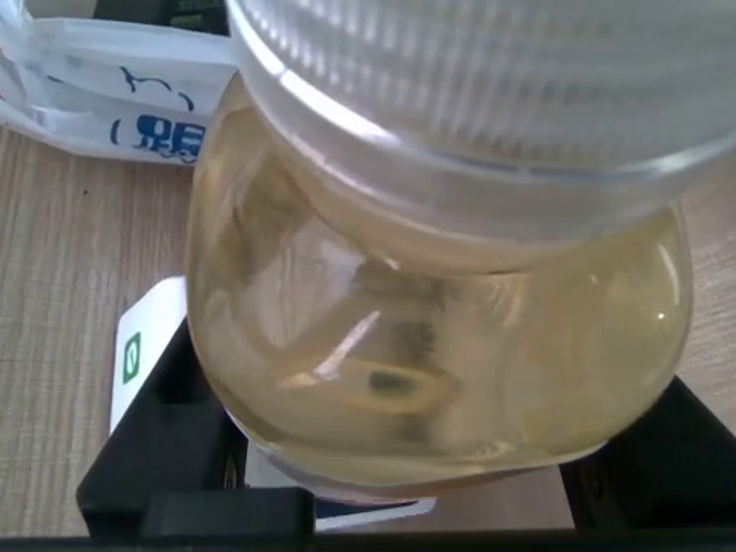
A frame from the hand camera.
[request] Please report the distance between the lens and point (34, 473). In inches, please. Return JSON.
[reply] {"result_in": 6.8}
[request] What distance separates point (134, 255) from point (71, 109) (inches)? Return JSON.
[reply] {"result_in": 2.8}
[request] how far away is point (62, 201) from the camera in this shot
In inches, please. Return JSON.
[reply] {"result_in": 8.7}
